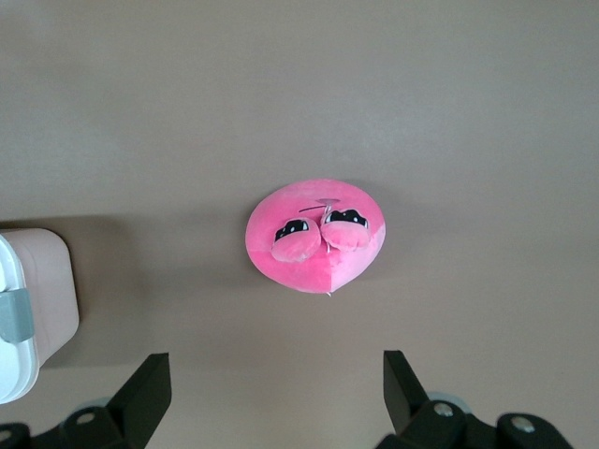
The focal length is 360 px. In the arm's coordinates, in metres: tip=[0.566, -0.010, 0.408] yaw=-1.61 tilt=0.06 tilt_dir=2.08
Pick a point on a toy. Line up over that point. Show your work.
Toy: pixel (314, 233)
Where the gripper would land: (300, 251)
Offset right in the picture: about 0.015 m
Offset up in the picture: about 0.018 m
Picture right, in the arm's axes = (cos(yaw), sin(yaw)) = (cos(-1.61), sin(-1.61)) = (-0.039, -0.999)
Picture up, in the arm's axes = (-sin(yaw), cos(yaw)) = (0.999, -0.039)
Move = offset right * picture right + offset up * picture up = 0.015 * (-0.039, -0.999) + 0.018 * (0.999, -0.039) = (0.017, -0.016) m
Goal = tip + move = (0.566, -0.010) + (0.017, -0.016) = (0.583, -0.026) m
Length of the move = sqrt(0.017^2 + (-0.016)^2) = 0.023 m
Already lined up (within 0.02 m)? 0.023 >= 0.02, so no
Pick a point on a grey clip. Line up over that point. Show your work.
Grey clip: pixel (15, 303)
Where the gripper would land: (300, 251)
Offset right in the picture: about -0.351 m
Offset up in the picture: about -0.069 m
Picture right, in the arm's axes = (cos(yaw), sin(yaw)) = (cos(-1.61), sin(-1.61)) = (-0.039, -0.999)
Picture up, in the arm's axes = (-sin(yaw), cos(yaw)) = (0.999, -0.039)
Move = offset right * picture right + offset up * picture up = -0.351 * (-0.039, -0.999) + (-0.069) * (0.999, -0.039) = (-0.055, 0.353) m
Goal = tip + move = (0.566, -0.010) + (-0.055, 0.353) = (0.511, 0.343) m
Length of the move = sqrt((-0.055)^2 + 0.353^2) = 0.357 m
Already lined up (within 0.02 m)? 0.357 >= 0.02, so no
